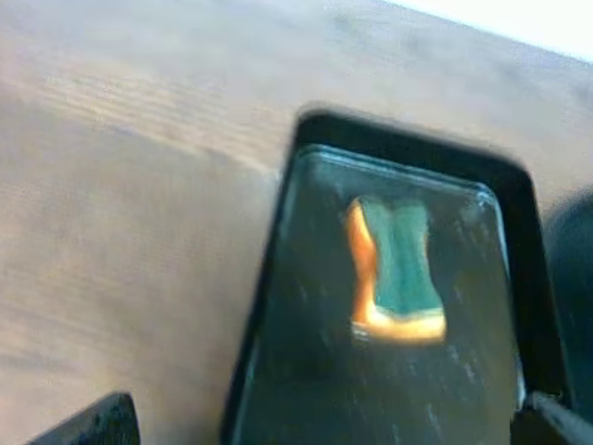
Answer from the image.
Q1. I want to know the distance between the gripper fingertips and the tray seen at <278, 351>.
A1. ~19.5 centimetres.

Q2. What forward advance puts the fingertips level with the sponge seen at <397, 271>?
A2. ~19.4 centimetres.

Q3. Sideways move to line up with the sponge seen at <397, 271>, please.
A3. 4.4 centimetres right.

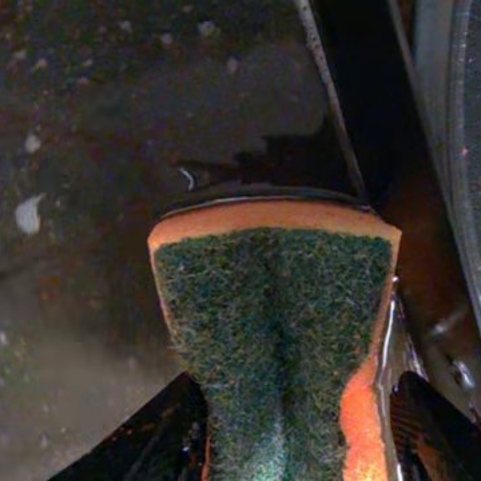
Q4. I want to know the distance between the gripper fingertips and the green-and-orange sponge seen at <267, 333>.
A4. ~1.6 centimetres.

